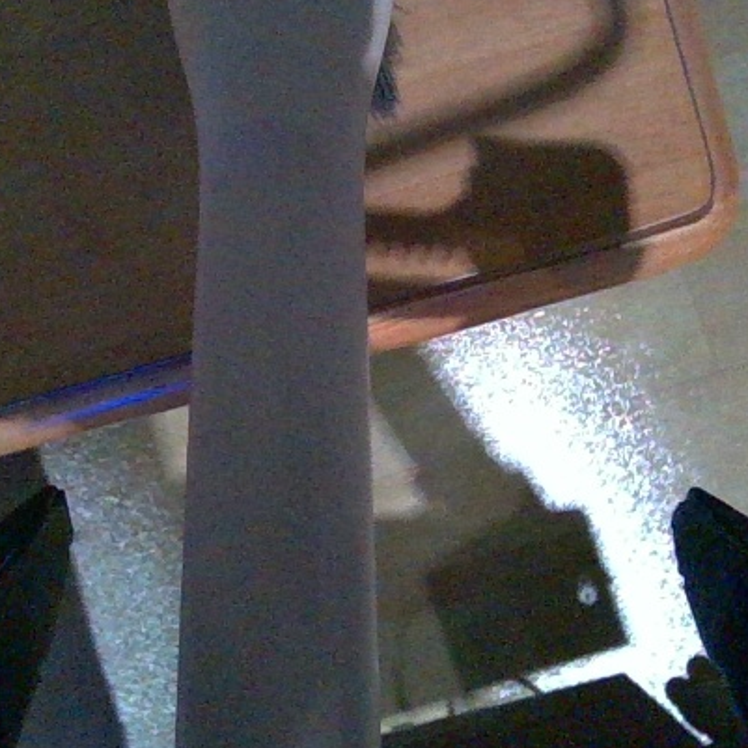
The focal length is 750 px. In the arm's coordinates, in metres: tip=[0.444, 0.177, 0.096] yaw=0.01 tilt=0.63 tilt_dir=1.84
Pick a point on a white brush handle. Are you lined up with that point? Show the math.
White brush handle: pixel (273, 362)
Spot straight below the gripper: (364, 516)
Offset right in the image ≈ -0.013 m
Offset up in the image ≈ 0.021 m
Image right, in the arm's axes = (cos(yaw), sin(yaw)) = (cos(0.01), sin(0.01)) = (1.000, 0.010)
Image up, in the arm's axes = (-sin(yaw), cos(yaw)) = (-0.010, 1.000)
Move = offset right × image right + offset up × image up = -0.013 × (1.000, 0.010) + 0.021 × (-0.010, 1.000) = (-0.013, 0.021) m
New position = tip + move = (0.444, 0.177) + (-0.013, 0.021) = (0.431, 0.198) m
Distance to move = √((-0.013)² + 0.021²) = 0.025 m
Lined up (within 0.02 m)? 0.025 ≥ 0.02, so no
